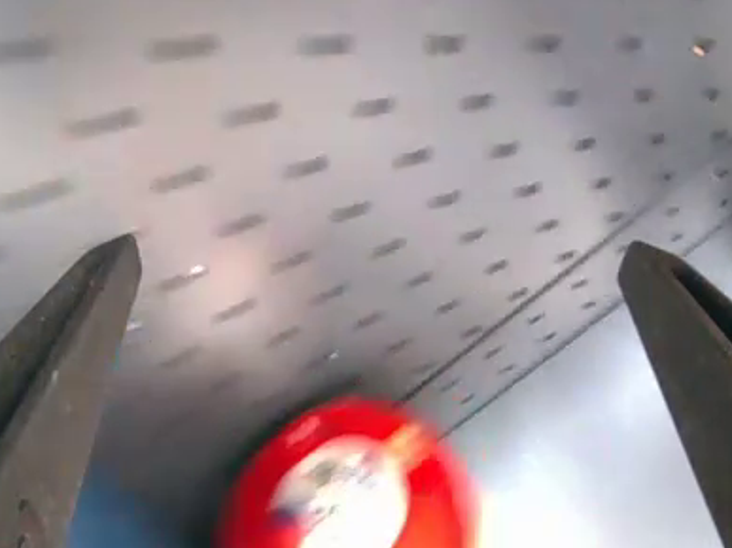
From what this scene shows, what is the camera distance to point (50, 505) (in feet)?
0.27

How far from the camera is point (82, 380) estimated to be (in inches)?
3.67

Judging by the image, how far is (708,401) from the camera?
0.318ft

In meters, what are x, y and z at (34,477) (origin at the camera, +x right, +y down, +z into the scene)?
(-0.043, 0.027, 0.077)

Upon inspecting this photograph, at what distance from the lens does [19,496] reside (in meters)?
0.07

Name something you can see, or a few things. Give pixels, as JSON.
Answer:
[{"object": "red cup", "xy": [341, 526]}]

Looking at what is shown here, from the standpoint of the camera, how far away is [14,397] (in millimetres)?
82

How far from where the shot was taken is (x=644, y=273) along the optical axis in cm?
11.7

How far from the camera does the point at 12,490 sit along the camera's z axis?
0.07 meters

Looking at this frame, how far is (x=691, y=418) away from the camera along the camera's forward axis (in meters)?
0.10
